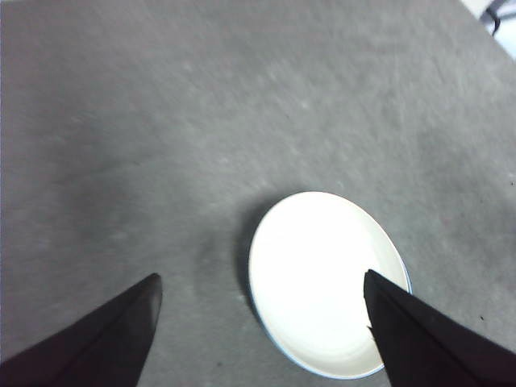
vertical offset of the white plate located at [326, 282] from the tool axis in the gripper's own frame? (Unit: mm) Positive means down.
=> 181
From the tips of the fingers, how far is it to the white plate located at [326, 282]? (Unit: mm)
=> 331
